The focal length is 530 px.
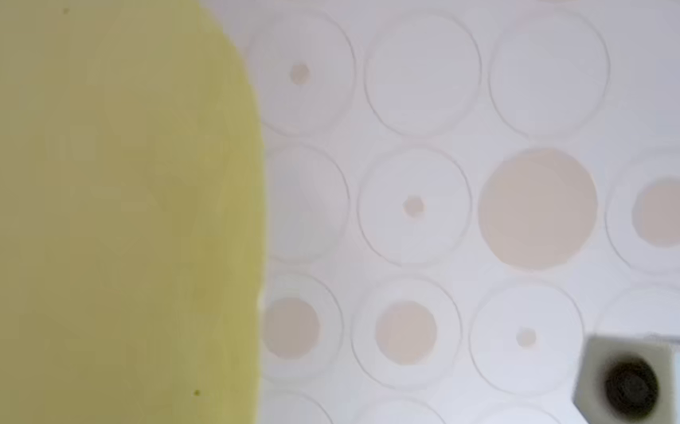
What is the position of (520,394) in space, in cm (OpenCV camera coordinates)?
(16.8, 17.0, 55.1)

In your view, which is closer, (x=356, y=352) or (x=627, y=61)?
(x=356, y=352)

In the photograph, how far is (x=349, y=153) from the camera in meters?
0.536

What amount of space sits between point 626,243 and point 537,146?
118mm

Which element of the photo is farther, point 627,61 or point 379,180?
point 627,61

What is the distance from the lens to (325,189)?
0.531 m

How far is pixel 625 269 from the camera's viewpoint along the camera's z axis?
0.570 meters

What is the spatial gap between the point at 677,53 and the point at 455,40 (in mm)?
193

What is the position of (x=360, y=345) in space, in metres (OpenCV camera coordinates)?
(0.017, 0.124, 0.529)

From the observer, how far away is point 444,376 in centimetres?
54.0

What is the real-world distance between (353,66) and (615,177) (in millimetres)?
257

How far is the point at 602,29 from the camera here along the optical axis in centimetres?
57.2

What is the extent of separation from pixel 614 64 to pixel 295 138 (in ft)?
0.943

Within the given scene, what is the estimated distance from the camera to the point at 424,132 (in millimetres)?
546

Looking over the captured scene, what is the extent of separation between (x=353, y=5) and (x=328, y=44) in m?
0.039

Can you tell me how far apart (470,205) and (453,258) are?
4.9 centimetres

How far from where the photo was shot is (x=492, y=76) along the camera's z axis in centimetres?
55.6

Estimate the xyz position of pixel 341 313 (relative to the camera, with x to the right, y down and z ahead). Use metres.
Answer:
(-0.001, 0.094, 0.527)

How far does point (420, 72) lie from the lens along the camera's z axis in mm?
547

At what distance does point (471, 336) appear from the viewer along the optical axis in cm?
54.6
